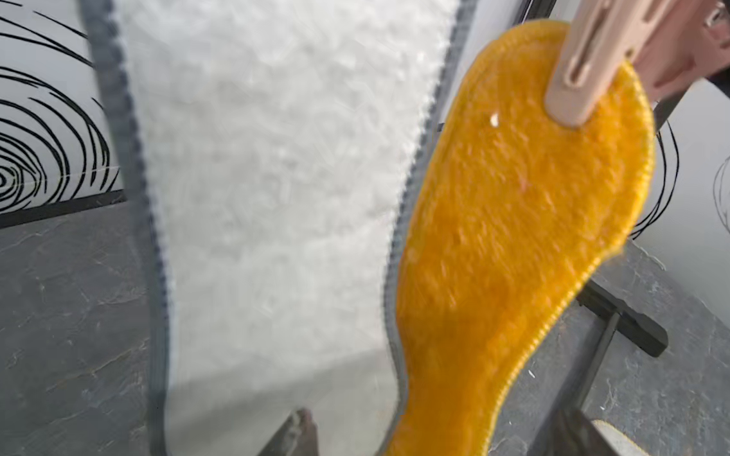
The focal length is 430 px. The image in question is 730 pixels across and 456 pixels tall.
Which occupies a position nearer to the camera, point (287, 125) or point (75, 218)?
point (287, 125)

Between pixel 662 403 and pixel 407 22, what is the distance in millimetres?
563

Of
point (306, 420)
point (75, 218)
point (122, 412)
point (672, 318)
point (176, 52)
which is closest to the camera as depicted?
point (176, 52)

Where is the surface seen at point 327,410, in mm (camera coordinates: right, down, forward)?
(-8, 41, 112)

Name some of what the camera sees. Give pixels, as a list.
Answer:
- orange insole [507, 274]

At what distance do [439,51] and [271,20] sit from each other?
2.9 centimetres

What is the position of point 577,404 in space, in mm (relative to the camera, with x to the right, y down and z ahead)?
(227, 175, 445)

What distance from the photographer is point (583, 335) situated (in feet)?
1.68

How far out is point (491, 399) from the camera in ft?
0.34

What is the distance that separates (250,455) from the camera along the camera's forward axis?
0.11m

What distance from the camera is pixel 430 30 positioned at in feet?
0.24

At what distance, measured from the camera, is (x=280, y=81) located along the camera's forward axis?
7.4cm

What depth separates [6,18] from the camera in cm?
40.4

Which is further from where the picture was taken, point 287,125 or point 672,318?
point 672,318

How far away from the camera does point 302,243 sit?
3.66 inches

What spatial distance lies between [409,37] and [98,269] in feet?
1.51

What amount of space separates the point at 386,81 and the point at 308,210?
29mm

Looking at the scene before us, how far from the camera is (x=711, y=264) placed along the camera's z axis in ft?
2.00
